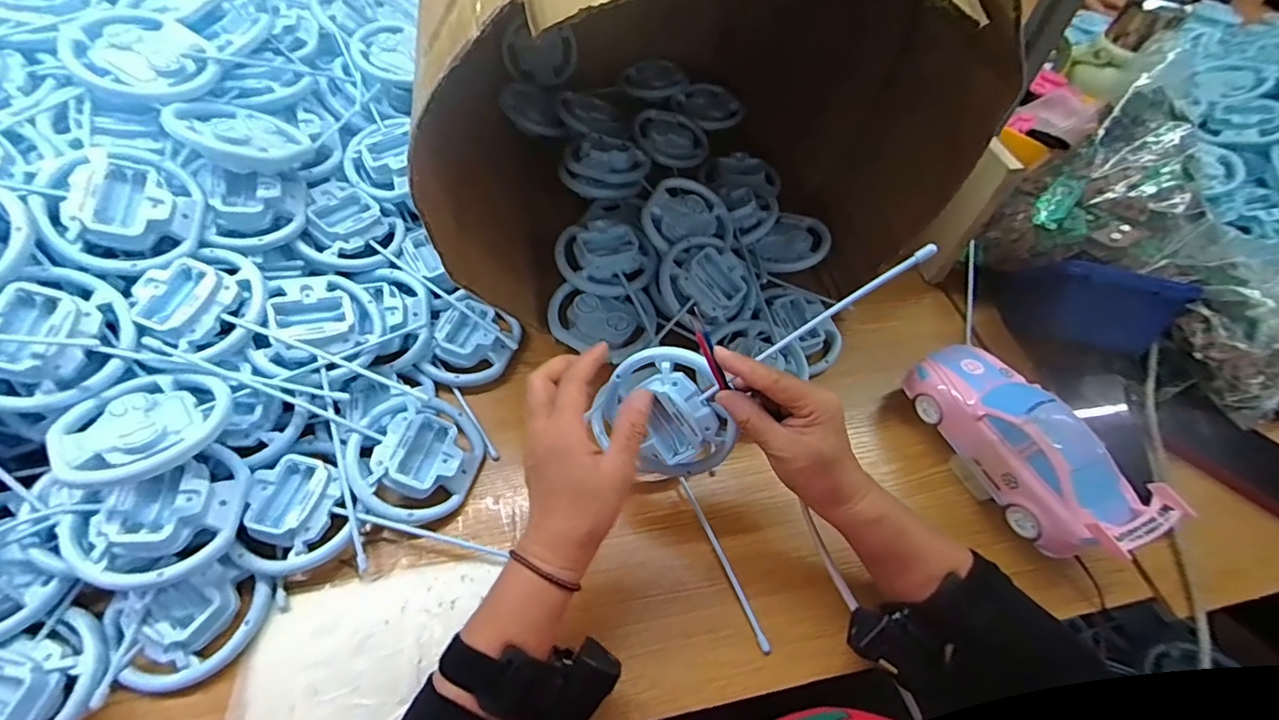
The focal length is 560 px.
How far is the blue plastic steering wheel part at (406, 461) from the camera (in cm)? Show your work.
Opposite edges: (344, 457), (486, 457)
Actual size ≈ 11.7 cm
Apparent size = 486 - 344 = 142 px
Depth = focal length * actual size / apparent size = 560 * 11.7 / 142 = 46.1 cm
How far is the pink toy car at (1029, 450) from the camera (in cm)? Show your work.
Opposite edges: (916, 364), (1144, 546)
Actual size ≈ 24.2 cm
Apparent size = sqrt((1144 - 916)^2 + (546 - 364)^2) = 292 px
Depth = focal length * actual size / apparent size = 560 * 24.2 / 292 = 46.4 cm
